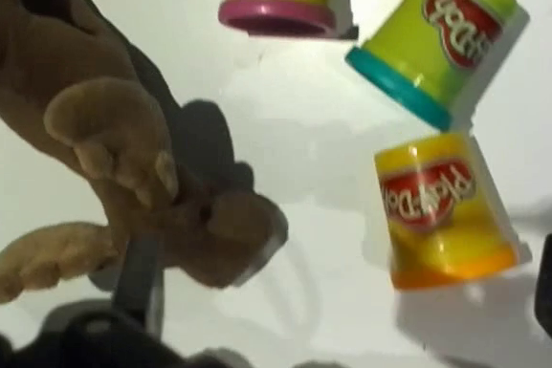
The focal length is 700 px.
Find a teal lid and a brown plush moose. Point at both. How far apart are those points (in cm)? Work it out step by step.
Teal lid: at (373, 69), depth ≈ 26.8 cm
Brown plush moose: at (11, 33), depth ≈ 29.3 cm
Difference in the image plane ≈ 14.7 cm
Depth difference = 29.3 - 26.8 = 2.5 cm
Distance = √(difference in the image plane² + depth difference²) = √(14.7² + 2.5²) = 14.9 cm
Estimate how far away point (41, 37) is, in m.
0.303
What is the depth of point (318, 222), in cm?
33.1
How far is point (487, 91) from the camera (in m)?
0.298
